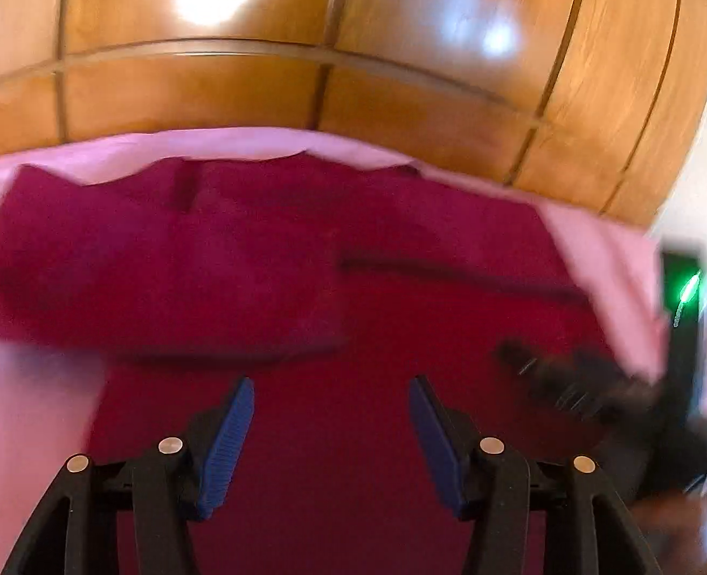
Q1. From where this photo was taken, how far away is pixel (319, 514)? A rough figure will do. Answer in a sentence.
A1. Pixel (319, 514) is at a depth of 12 cm.

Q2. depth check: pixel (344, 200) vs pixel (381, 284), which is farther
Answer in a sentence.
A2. Between pixel (344, 200) and pixel (381, 284), the object deeper in the scene is pixel (344, 200).

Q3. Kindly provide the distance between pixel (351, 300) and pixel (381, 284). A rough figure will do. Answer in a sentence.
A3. The real-world distance between pixel (351, 300) and pixel (381, 284) is approximately 3 cm.

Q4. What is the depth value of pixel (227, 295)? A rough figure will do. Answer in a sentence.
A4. The z-distance from the camera to pixel (227, 295) is 18 cm.

